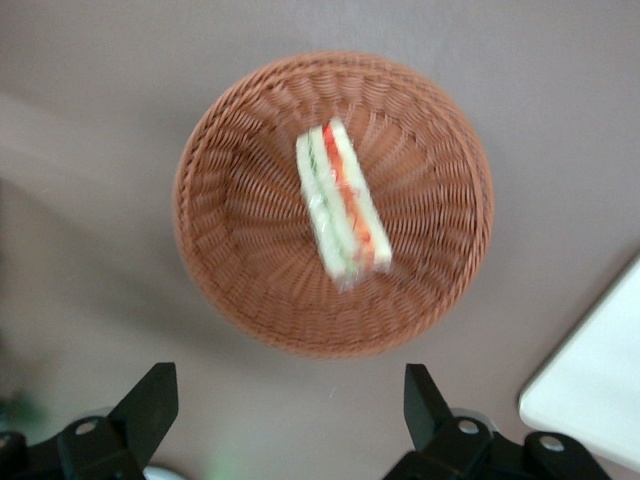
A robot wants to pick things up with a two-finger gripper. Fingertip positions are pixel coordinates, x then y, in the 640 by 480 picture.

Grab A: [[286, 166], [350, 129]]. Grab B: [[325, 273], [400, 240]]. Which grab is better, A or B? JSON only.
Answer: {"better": "B", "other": "slips"}

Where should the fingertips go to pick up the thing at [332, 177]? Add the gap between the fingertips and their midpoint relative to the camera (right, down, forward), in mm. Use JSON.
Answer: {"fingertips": [[307, 256], [400, 228]], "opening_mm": 78, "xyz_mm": [24, -2, 310]}

